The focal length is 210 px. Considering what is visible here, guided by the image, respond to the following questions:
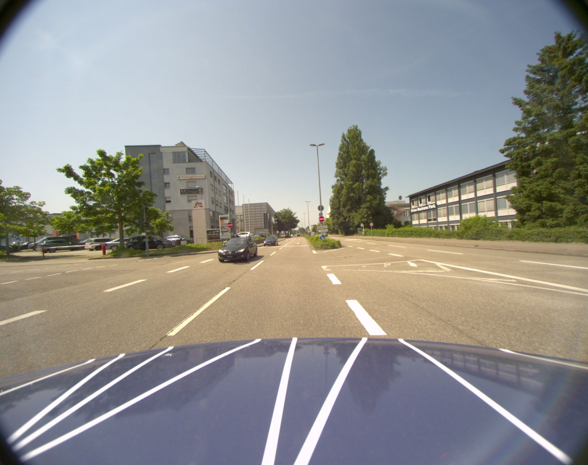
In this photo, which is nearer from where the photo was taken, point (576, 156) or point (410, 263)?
point (410, 263)

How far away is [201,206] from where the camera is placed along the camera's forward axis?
886 inches

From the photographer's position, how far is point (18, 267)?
14.0 meters

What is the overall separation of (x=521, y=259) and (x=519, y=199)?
14.4 meters

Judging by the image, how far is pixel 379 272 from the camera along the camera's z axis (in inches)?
337

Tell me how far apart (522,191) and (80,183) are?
39.2m

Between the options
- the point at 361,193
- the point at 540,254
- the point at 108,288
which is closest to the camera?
the point at 108,288

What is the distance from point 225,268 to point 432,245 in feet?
62.6

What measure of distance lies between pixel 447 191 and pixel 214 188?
48504 mm

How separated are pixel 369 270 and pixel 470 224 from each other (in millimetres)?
18083

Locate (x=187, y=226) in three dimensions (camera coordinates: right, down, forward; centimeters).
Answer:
(-2188, -177, 4196)

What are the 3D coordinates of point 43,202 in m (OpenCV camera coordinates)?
(-22.94, -2.91, 18.82)

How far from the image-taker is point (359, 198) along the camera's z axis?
58527mm

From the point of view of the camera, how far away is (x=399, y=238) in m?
32.9

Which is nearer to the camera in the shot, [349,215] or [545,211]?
[545,211]

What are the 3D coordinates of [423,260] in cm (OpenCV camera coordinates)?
(688, 138, 1109)

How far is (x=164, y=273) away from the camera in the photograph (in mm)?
9226

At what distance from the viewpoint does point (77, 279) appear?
851cm

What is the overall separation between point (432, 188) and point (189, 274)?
51.1 m

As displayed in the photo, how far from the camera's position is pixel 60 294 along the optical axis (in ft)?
20.8

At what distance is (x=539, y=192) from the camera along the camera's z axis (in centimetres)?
1799

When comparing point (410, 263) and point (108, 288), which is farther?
point (410, 263)

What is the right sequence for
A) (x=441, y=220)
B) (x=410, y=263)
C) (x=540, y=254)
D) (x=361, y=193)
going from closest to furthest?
(x=410, y=263)
(x=540, y=254)
(x=441, y=220)
(x=361, y=193)
